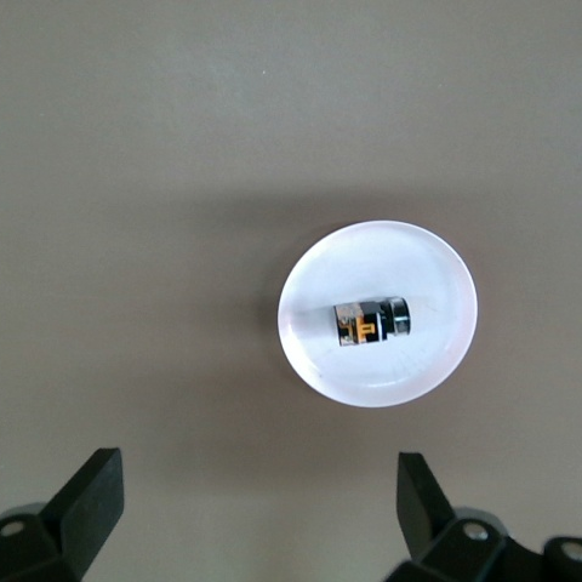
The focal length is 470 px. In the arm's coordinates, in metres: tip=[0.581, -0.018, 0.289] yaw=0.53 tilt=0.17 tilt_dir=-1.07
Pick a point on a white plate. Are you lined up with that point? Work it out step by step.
White plate: pixel (363, 261)
Where the gripper would land: (281, 270)
Gap right in the picture ≈ 0.076 m
Gap up in the picture ≈ 0.010 m
Picture right, in the arm's axes = (cos(yaw), sin(yaw)) = (cos(0.53), sin(0.53)) = (0.863, 0.506)
Picture up, in the arm's axes = (-sin(yaw), cos(yaw)) = (-0.506, 0.863)
Move = gap right × picture right + gap up × picture up = 0.076 × (0.863, 0.506) + 0.010 × (-0.506, 0.863) = (0.061, 0.047) m
Goal = tip + move = (0.581, -0.018) + (0.061, 0.047) = (0.642, 0.029) m
Length of the move = √(0.061² + 0.047²) = 0.077 m
Lined up (within 0.02 m)? 0.077 ≥ 0.02, so no
